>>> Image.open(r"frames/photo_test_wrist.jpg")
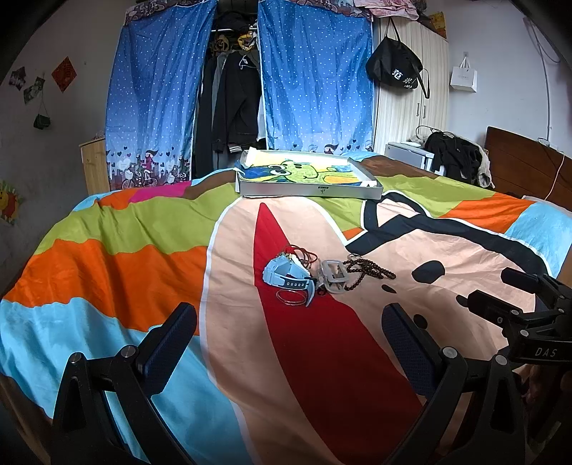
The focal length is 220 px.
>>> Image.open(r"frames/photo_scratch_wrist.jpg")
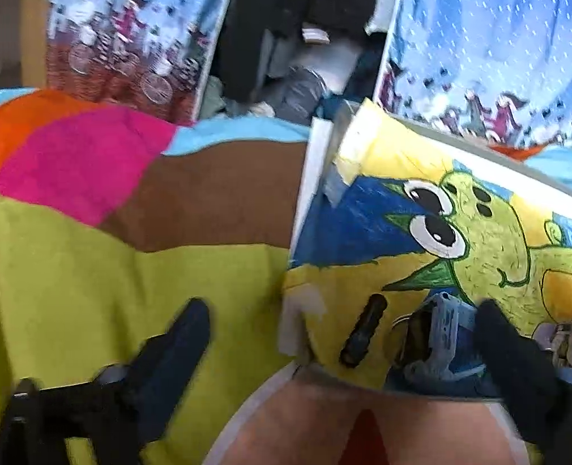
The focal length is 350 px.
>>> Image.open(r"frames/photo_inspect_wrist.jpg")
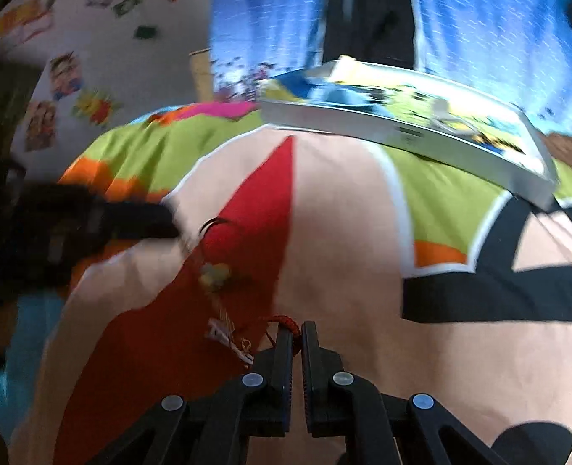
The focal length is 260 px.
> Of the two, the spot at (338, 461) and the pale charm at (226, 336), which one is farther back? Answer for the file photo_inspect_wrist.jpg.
Between the spot at (338, 461) and the pale charm at (226, 336), the greater distance from the camera belongs to the pale charm at (226, 336).
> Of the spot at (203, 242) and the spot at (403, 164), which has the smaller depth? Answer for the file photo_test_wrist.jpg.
Measured from the camera, the closer of the spot at (203, 242) and the spot at (403, 164) is the spot at (203, 242).
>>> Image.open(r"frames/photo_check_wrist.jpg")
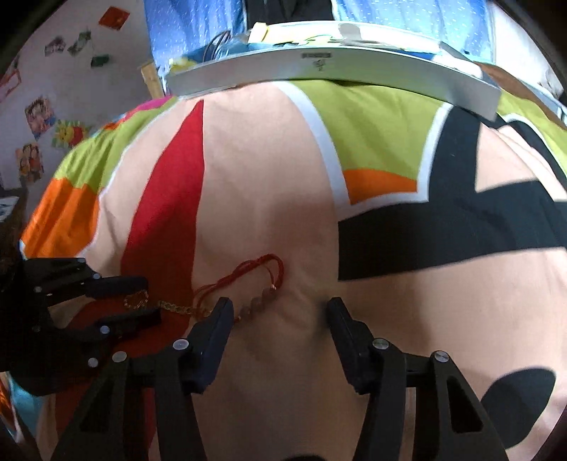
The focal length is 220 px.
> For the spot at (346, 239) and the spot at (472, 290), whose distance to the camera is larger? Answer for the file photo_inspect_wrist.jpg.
Of the spot at (346, 239) and the spot at (472, 290), the more remote from the camera is the spot at (346, 239).
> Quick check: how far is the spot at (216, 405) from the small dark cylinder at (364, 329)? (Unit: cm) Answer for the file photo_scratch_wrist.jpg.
The estimated distance from the small dark cylinder at (364, 329) to the spot at (216, 405) is 10.3 centimeters.
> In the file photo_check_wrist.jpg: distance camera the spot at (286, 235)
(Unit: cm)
Along the camera's viewing axis, the spot at (286, 235) is 13.9 centimeters out.
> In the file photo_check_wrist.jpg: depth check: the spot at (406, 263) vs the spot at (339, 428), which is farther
Out of the spot at (406, 263) and the spot at (339, 428), the one further from the camera is the spot at (406, 263).
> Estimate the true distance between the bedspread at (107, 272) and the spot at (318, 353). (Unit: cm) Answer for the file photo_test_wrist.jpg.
The segment joining the bedspread at (107, 272) and the spot at (318, 353) has a length of 35.6 centimeters.
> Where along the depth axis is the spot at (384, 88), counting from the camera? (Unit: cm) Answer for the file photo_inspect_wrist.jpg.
The spot at (384, 88) appears at a camera distance of 36.5 centimeters.
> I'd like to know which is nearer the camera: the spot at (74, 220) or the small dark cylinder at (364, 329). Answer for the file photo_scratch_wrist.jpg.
For the spot at (74, 220) versus the small dark cylinder at (364, 329), closer to the camera is the small dark cylinder at (364, 329).
